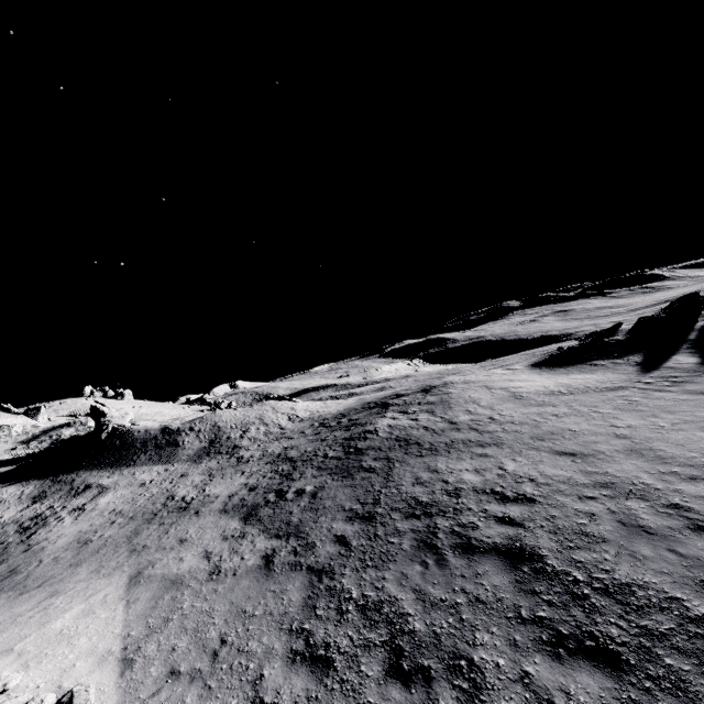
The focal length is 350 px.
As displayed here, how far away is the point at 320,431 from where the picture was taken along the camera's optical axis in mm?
23500

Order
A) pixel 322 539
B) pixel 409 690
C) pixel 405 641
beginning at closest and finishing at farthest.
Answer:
pixel 409 690, pixel 405 641, pixel 322 539

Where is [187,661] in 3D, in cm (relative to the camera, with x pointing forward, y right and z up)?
(650, -304, -572)

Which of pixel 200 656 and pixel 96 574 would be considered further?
pixel 96 574

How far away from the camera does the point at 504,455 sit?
38.3ft

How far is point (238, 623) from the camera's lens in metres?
7.13

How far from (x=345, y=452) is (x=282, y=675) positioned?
34.2ft

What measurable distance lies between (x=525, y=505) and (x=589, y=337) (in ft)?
99.5

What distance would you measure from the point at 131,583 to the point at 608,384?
21.5 metres

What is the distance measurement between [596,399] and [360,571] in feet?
44.9

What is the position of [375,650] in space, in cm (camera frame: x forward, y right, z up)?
(575, 39, -488)

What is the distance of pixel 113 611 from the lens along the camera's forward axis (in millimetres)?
8469

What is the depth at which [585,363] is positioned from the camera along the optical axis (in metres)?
24.5

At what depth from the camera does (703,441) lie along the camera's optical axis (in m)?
9.59

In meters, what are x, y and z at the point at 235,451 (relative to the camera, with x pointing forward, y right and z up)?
(25.25, -8.32, -7.14)

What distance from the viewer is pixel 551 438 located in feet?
39.8

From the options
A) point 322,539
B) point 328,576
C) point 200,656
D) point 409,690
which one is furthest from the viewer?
point 322,539

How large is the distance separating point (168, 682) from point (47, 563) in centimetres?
1086

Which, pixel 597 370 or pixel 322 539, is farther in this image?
pixel 597 370

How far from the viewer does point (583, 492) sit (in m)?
8.52

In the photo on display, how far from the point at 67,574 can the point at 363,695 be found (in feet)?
37.8

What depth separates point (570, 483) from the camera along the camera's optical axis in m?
9.05

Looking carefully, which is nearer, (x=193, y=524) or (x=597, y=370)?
(x=193, y=524)
